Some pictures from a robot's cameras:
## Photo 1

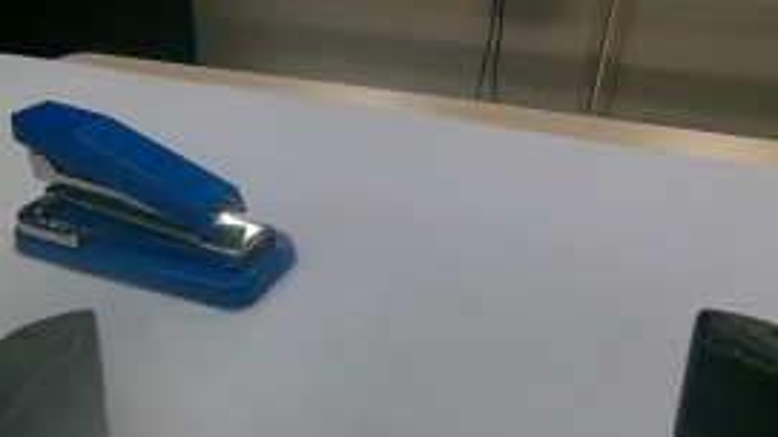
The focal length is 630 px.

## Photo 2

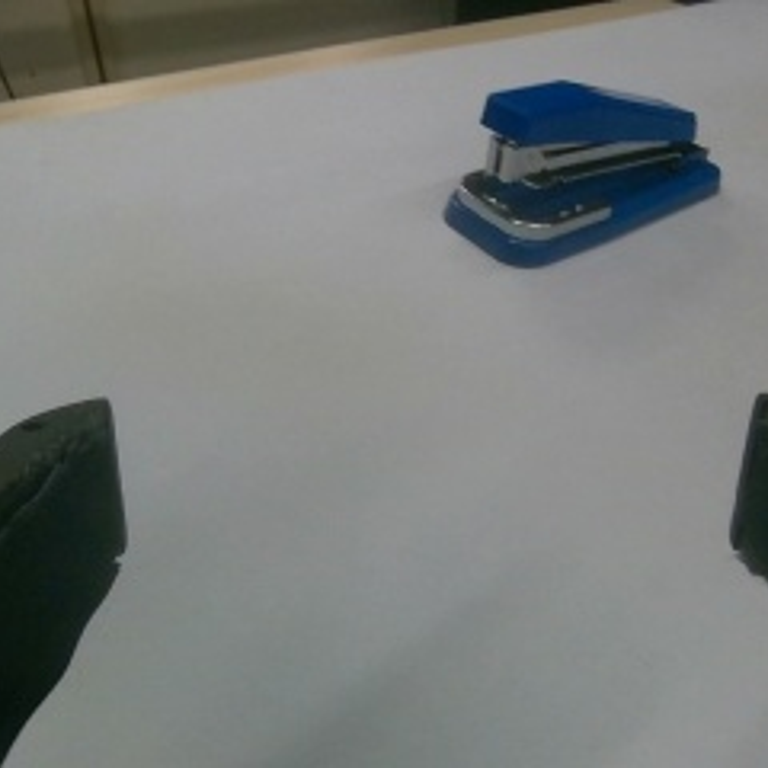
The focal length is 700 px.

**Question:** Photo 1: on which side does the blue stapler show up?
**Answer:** left

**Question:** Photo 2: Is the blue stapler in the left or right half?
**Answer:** right

